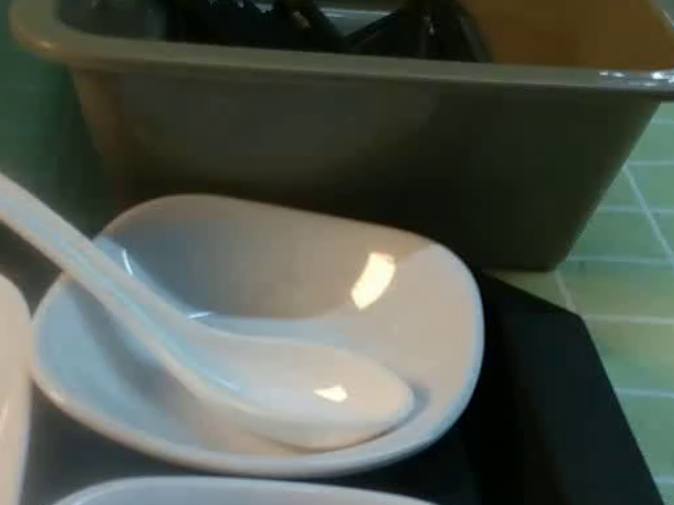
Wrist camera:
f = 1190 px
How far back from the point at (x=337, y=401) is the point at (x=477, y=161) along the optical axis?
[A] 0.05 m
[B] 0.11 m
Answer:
[A] 0.05 m
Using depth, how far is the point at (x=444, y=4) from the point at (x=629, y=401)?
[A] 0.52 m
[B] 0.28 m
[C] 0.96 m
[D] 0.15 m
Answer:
[B] 0.28 m
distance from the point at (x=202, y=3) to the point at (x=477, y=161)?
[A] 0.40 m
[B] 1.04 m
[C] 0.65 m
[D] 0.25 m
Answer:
[D] 0.25 m
